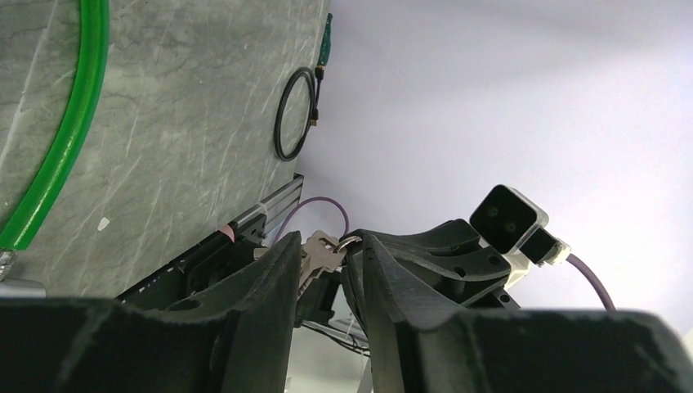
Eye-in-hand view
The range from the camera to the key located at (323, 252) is sixteen centimetres.
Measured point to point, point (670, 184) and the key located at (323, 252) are seventy-two centimetres apart.
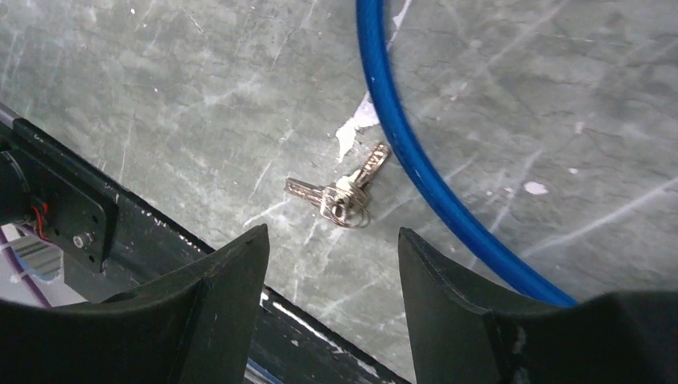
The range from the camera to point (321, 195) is nineteen centimetres.
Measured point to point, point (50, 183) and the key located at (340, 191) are twenty-four centimetres apart.
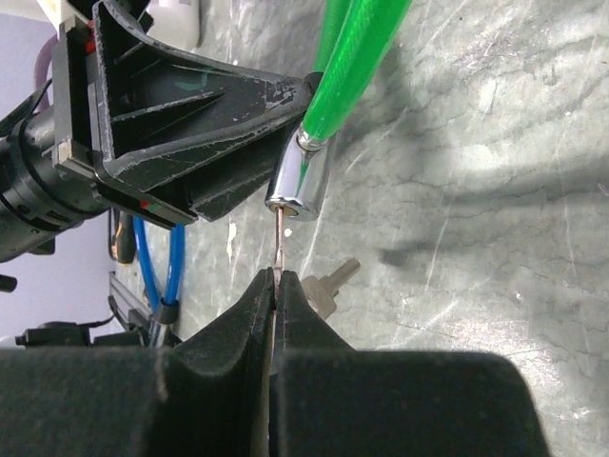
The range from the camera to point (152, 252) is fifty-two centimetres.
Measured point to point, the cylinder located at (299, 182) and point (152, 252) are forty-two centimetres apart.
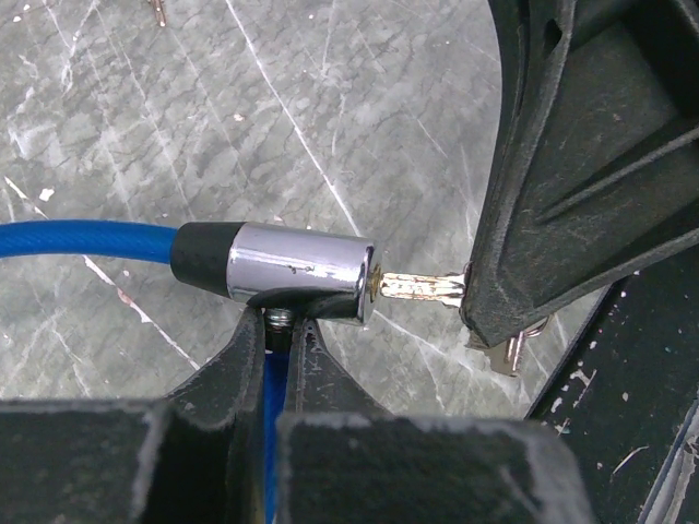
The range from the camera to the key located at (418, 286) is fourteen centimetres.
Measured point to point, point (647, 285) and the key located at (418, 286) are twenty-two centimetres apart.
